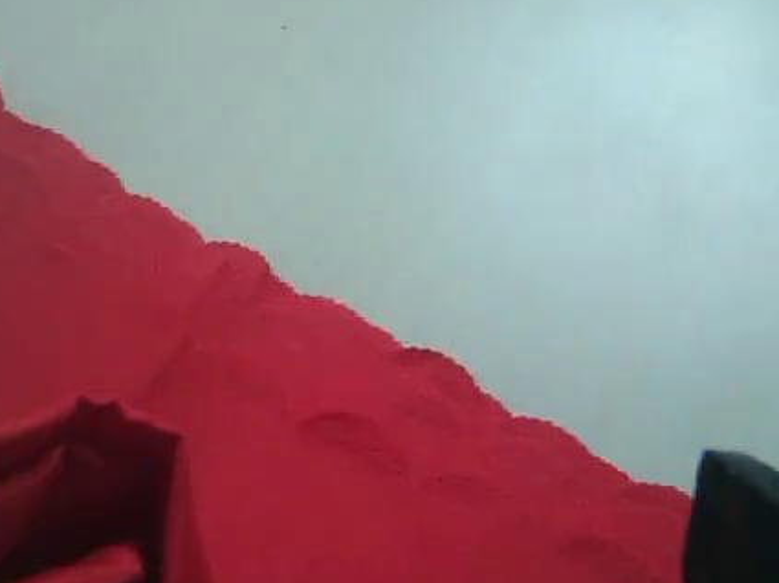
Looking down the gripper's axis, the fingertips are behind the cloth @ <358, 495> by 10 cm.
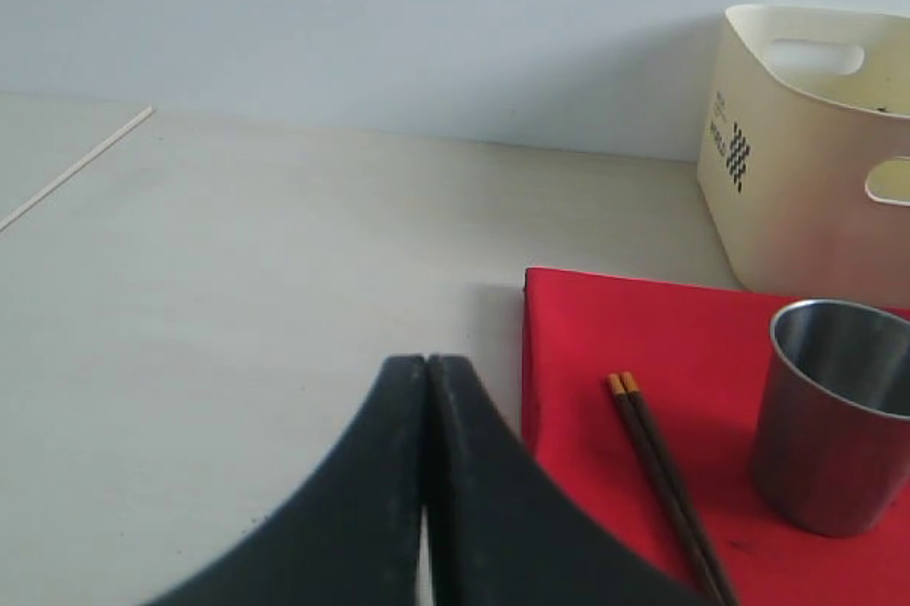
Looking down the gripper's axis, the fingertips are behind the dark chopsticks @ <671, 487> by 17 cm.
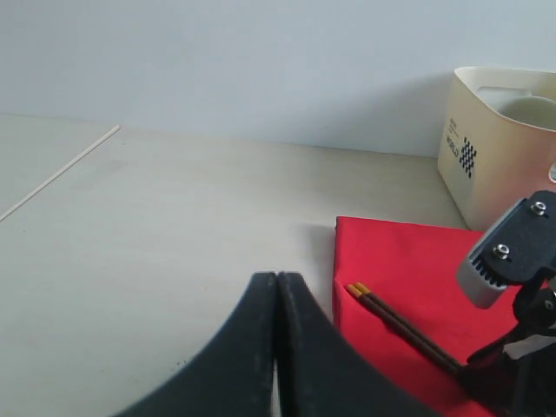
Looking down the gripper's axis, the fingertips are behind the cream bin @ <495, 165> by 32 cm.
